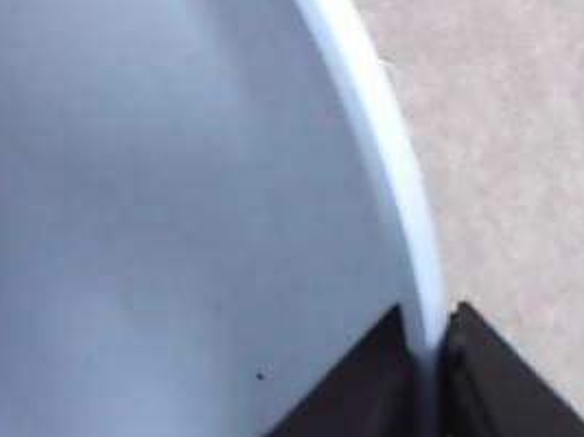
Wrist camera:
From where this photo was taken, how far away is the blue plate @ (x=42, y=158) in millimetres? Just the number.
172
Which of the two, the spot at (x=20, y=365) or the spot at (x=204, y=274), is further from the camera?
spot at (x=20, y=365)
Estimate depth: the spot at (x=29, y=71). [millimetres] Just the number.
166
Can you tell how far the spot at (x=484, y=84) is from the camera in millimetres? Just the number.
375
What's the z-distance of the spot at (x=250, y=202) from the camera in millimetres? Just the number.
150
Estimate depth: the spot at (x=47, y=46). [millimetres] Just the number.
162
